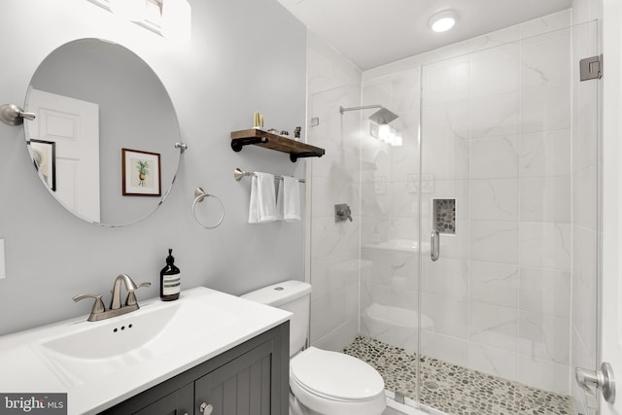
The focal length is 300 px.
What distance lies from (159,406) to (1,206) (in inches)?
27.1

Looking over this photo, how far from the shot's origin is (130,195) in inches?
42.6

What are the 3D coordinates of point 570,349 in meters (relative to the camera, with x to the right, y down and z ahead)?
(1.50, 0.82, 1.73)

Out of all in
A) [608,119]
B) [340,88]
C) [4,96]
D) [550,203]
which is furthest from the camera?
[340,88]

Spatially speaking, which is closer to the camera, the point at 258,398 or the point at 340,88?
the point at 258,398

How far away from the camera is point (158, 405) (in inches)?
26.3

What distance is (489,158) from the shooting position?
6.31 ft

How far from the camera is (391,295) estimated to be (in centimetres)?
205

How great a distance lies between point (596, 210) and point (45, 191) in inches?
81.8

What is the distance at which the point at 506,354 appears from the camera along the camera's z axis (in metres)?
1.90

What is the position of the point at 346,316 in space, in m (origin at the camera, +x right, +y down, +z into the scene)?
(0.25, 0.78, 2.14)

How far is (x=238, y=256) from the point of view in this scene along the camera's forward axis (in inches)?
58.8

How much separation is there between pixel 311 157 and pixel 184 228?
3.36 ft

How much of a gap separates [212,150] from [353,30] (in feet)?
4.45

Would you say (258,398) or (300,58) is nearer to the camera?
(258,398)

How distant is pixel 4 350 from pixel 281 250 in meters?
1.19

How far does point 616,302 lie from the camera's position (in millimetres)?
571

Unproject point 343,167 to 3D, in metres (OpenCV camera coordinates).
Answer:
(0.23, -0.28, 2.10)

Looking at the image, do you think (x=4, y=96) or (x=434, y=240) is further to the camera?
(x=434, y=240)

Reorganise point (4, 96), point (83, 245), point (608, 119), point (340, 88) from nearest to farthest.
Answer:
point (608, 119) < point (4, 96) < point (83, 245) < point (340, 88)

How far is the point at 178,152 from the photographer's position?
1209 mm

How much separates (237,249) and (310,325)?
0.84 meters

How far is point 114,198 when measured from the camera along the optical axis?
3.40ft
